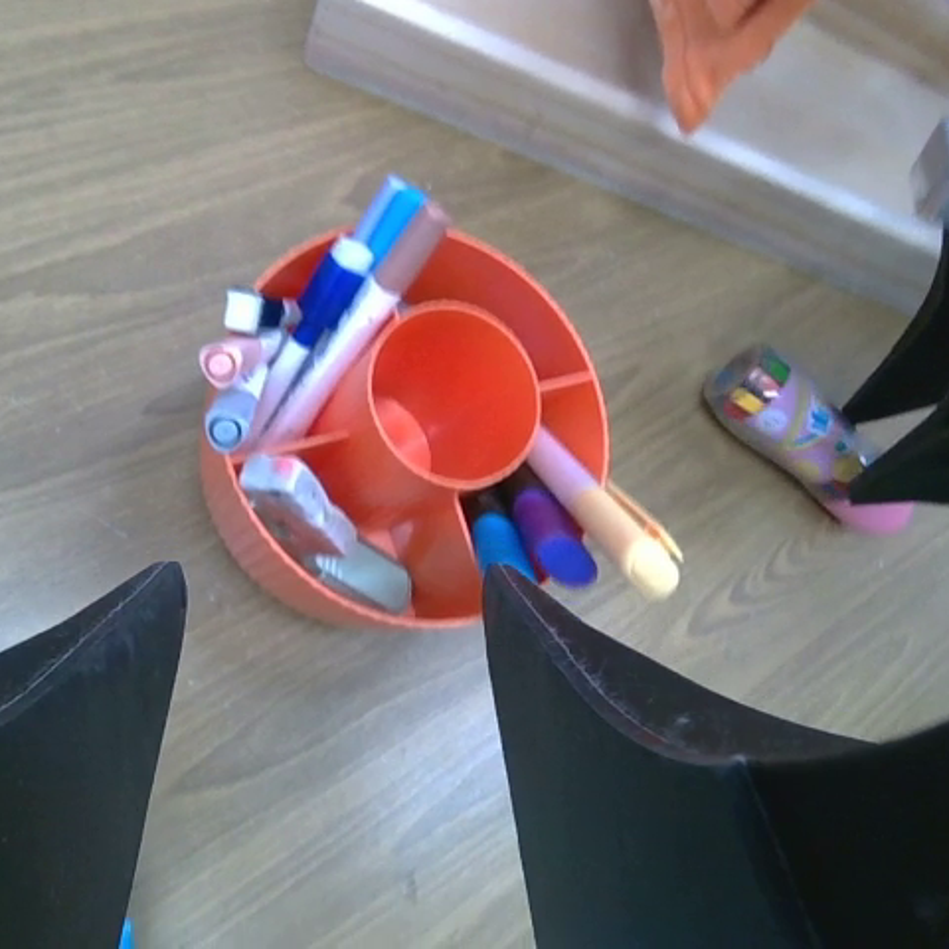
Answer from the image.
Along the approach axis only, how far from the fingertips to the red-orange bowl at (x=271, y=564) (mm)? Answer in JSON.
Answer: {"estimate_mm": 67}
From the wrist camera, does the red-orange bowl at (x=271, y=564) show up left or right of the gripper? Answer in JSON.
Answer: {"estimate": "left"}
